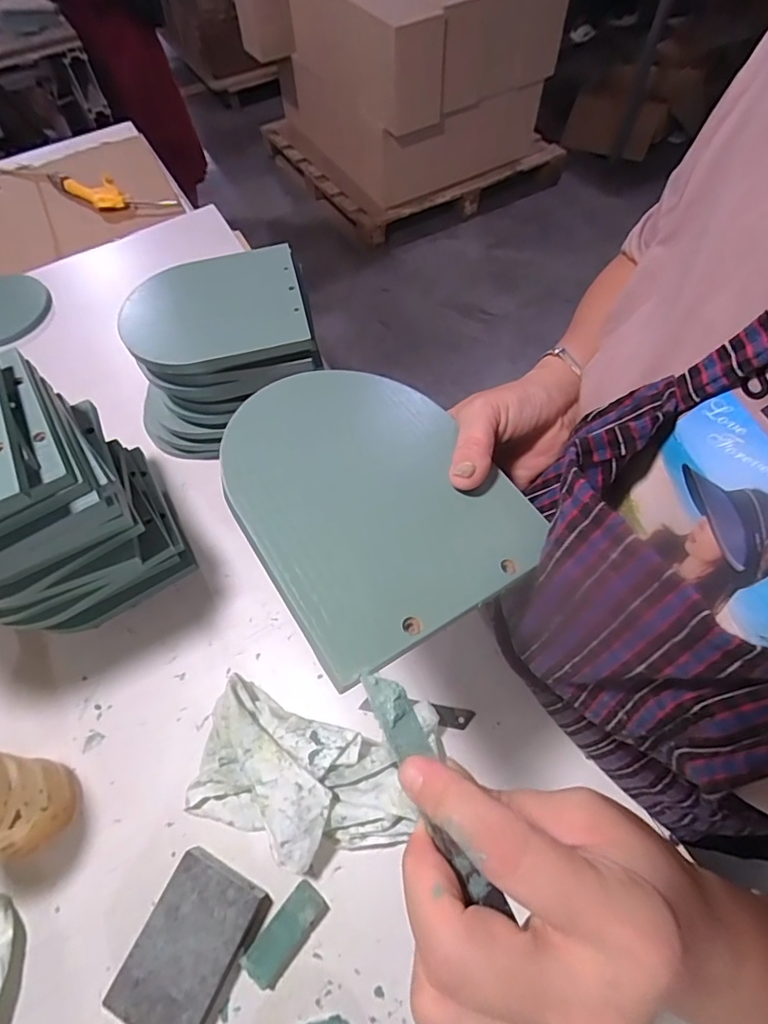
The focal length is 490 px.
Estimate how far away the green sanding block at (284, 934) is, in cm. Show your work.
Opposite edges: (316, 889), (252, 980)
Actual span ~ 8.2 cm
Apparent span = sqrt((316 - 252)**2 + (980 - 889)**2) = 111 px
Distance = focal length * actual span / apparent span = 490 * 8.2 / 111 = 36.2 cm
